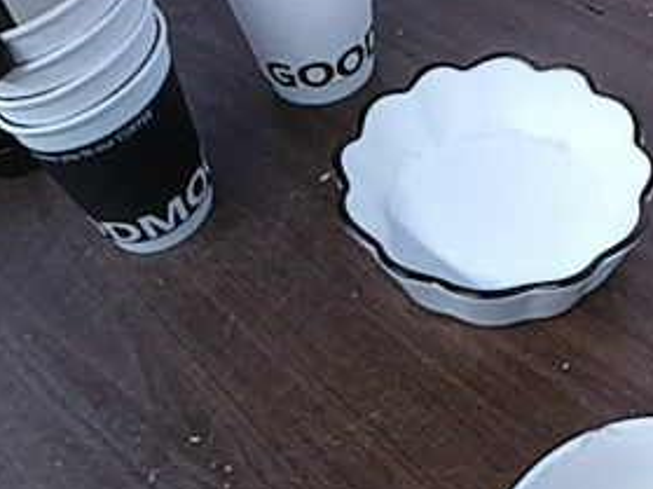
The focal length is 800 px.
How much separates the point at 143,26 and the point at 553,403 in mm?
227

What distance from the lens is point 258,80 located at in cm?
46.9

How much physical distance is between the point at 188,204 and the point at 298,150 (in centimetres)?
7.1

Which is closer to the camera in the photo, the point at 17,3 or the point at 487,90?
the point at 17,3

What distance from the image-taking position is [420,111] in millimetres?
385

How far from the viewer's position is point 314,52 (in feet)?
1.34

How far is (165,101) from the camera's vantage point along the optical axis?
34.2 centimetres

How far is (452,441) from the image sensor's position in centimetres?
31.2

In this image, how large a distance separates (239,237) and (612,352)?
188 mm

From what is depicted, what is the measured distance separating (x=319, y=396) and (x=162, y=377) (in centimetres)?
7.6

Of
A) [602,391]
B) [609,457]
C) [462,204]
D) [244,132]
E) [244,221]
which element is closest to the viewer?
[609,457]

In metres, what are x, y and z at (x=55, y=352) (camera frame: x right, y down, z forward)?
(-0.136, 0.052, 0.380)

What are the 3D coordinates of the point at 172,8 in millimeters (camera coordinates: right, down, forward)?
(-108, -169, 541)

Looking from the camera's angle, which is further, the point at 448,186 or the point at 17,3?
the point at 448,186

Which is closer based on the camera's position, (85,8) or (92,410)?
(85,8)

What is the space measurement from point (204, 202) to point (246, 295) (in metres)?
0.06

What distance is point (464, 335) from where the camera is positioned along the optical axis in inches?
13.38

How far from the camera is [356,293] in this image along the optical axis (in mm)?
364

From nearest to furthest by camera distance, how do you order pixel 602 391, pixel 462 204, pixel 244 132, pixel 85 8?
pixel 85 8 < pixel 602 391 < pixel 462 204 < pixel 244 132

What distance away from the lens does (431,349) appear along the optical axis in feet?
1.11

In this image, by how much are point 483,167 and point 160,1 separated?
29.2 cm

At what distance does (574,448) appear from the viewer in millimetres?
234

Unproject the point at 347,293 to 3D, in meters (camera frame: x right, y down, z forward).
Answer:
(0.010, 0.023, 0.365)
